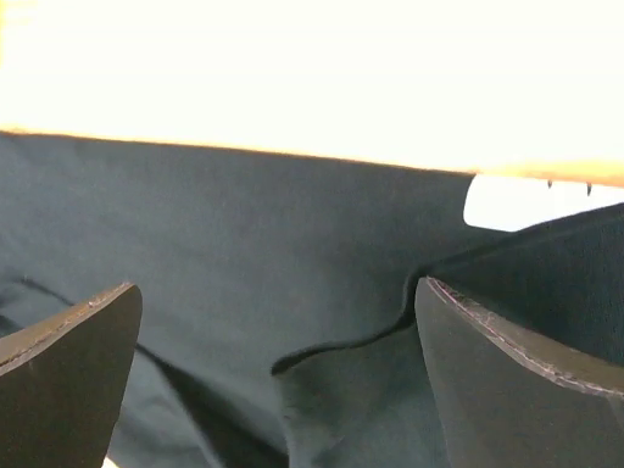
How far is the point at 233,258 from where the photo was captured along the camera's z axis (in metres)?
0.227

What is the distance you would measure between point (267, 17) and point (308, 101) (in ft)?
0.123

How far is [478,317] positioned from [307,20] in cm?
12.6

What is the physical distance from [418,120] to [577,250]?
0.064 metres

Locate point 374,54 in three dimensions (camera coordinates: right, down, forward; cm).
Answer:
(2.2, -6.2, 16.7)

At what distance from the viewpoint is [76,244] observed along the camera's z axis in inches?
12.49

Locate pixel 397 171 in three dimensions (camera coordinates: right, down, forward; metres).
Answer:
(0.030, -0.022, 0.171)

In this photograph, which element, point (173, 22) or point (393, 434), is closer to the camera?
point (393, 434)

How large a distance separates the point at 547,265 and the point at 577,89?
0.050 m

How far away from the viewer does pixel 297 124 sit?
7.58 inches

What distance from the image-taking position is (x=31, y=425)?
0.086m

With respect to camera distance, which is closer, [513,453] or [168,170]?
[513,453]

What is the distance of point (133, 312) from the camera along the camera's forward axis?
0.460 feet

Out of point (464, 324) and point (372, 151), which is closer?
point (464, 324)

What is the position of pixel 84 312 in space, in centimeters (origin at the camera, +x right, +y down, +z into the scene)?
(-5.4, 1.9, 11.2)

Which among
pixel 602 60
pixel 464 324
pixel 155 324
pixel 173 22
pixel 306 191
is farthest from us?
pixel 155 324

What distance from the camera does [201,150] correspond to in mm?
227

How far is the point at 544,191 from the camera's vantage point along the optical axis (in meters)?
0.144

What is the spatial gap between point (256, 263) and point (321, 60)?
92 mm

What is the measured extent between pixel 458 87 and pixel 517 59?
0.019m

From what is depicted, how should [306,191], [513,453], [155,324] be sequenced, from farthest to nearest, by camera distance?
[155,324] > [306,191] > [513,453]

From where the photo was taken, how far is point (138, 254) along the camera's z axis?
27.5 cm

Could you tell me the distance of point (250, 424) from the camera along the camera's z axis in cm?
25.1
